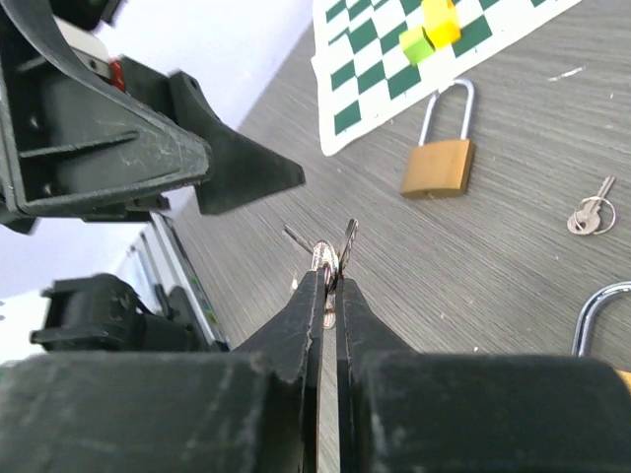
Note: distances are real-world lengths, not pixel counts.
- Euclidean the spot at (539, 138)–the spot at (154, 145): 26.4 cm
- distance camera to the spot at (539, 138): 30.2 cm
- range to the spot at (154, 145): 17.9 cm
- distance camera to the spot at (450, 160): 33.2 cm
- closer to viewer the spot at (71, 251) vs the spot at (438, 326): the spot at (438, 326)
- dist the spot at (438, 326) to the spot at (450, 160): 13.0 cm
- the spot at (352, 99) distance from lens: 48.0 cm
